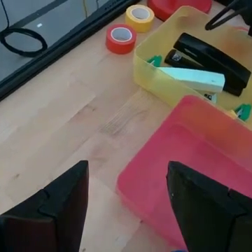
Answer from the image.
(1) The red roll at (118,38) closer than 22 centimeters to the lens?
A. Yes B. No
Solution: B
